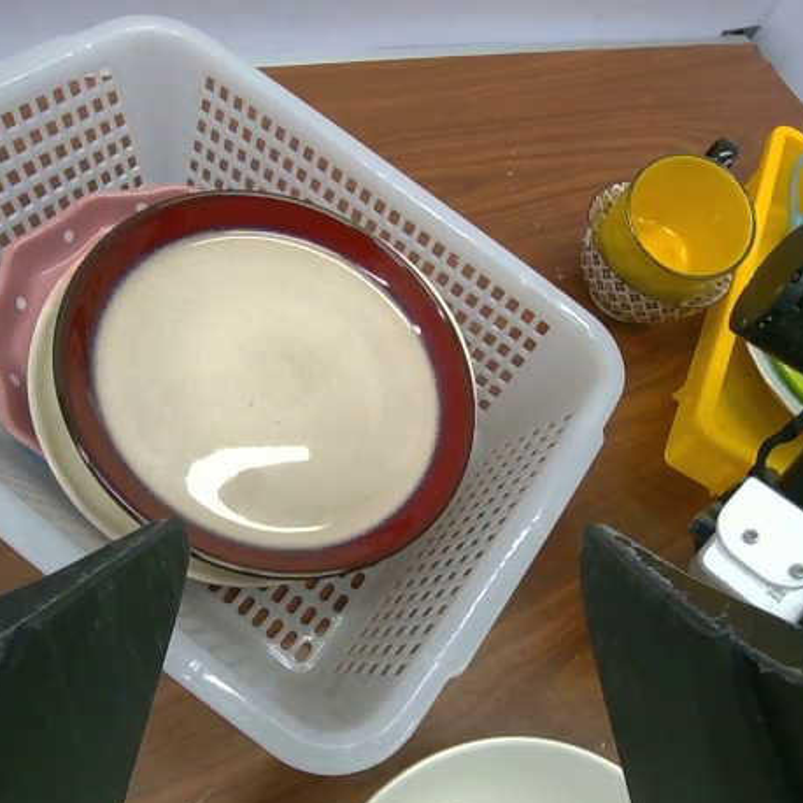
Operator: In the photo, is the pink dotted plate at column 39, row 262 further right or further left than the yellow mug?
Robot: Left.
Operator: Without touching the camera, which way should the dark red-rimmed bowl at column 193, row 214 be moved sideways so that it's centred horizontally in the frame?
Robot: Right.
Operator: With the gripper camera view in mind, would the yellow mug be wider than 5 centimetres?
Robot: Yep.
